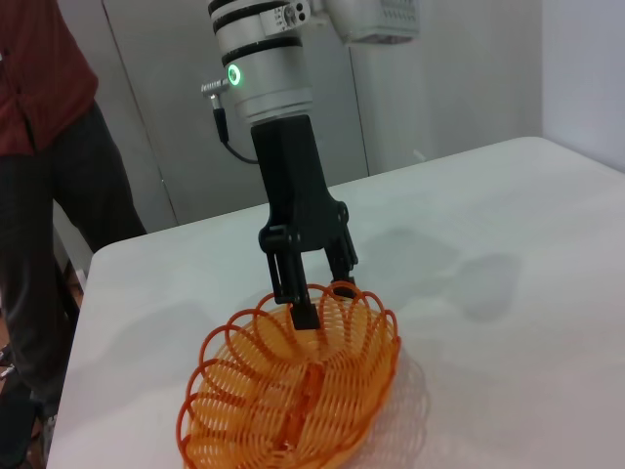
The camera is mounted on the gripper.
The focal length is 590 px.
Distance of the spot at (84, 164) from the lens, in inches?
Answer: 45.1 in
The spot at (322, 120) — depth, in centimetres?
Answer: 175.3 cm
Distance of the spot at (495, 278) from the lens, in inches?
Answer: 20.7 in
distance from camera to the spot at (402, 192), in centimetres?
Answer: 71.7 cm
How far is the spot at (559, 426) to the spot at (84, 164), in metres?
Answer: 1.011 m
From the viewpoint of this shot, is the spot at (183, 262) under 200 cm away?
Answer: yes
